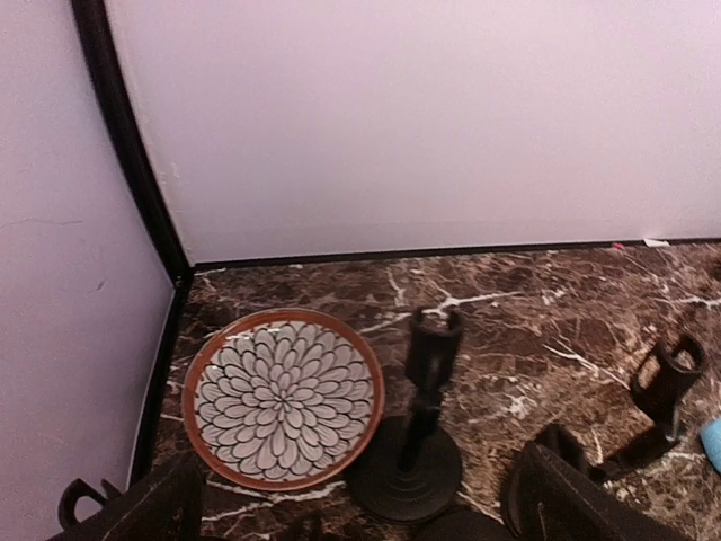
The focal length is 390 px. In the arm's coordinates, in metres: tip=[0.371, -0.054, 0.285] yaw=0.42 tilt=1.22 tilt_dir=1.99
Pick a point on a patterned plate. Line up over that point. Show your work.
Patterned plate: pixel (284, 391)
Spot straight below the gripper: below the image
Offset right in the image ≈ -0.078 m
Offset up in the image ≈ 0.168 m
Image right, in the arm's axes = (cos(yaw), sin(yaw)) = (cos(0.42), sin(0.42)) = (0.913, 0.408)
Image up, in the arm's axes = (-sin(yaw), cos(yaw)) = (-0.408, 0.913)
Move = offset right × image right + offset up × image up = -0.078 × (0.913, 0.408) + 0.168 × (-0.408, 0.913) = (-0.140, 0.122) m
Target = tip + move = (0.371, -0.054) + (-0.140, 0.122) = (0.231, 0.068) m
Length of the move = √((-0.140)² + 0.122²) = 0.186 m
Lined up before the move (within 0.02 m)? 0.186 ≥ 0.02, so no
